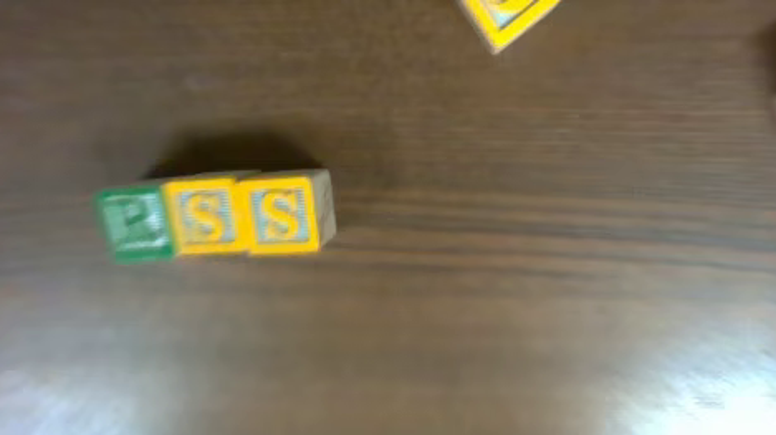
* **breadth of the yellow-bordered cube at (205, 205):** 33 mm
